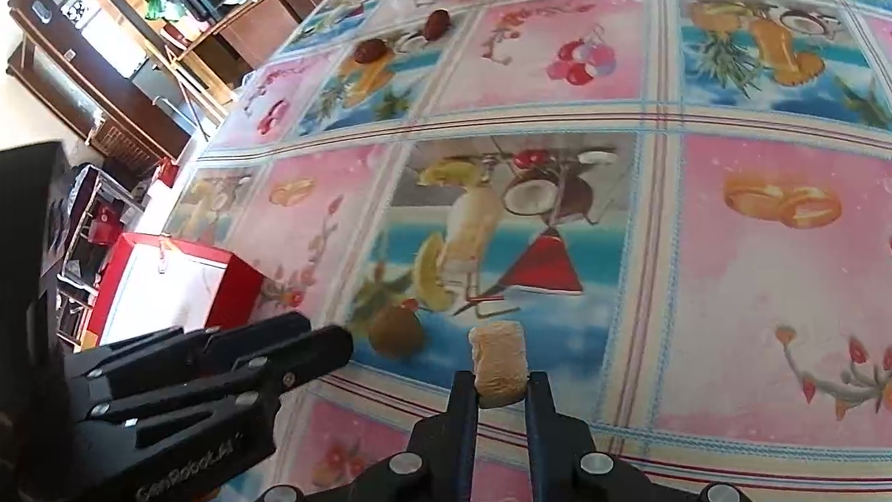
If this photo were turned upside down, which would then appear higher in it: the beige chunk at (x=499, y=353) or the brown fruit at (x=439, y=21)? the beige chunk
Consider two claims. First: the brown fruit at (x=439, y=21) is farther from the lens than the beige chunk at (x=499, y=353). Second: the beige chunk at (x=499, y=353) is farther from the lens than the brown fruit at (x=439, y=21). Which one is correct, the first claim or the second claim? the first claim
